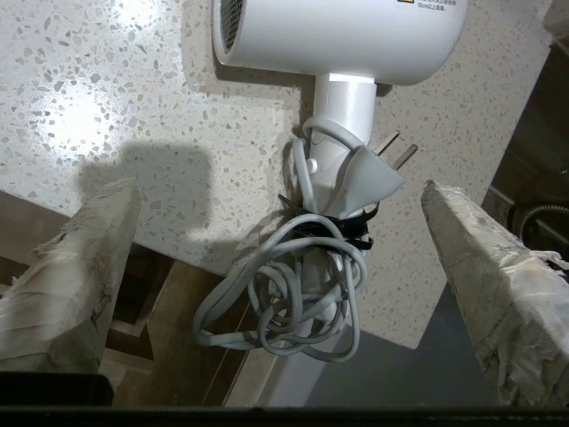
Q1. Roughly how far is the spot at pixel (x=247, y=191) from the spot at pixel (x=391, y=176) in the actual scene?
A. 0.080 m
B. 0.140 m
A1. A. 0.080 m

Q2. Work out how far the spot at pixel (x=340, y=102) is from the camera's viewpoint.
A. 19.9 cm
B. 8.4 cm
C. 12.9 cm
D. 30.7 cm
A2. A. 19.9 cm

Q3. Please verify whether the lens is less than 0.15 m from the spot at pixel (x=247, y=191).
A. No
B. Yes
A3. A. No

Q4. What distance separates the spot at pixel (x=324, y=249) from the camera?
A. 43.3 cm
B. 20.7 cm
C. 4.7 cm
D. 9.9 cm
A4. B. 20.7 cm

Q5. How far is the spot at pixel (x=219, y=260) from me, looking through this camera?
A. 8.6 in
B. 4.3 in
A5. A. 8.6 in

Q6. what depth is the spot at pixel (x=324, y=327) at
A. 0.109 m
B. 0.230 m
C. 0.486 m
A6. B. 0.230 m

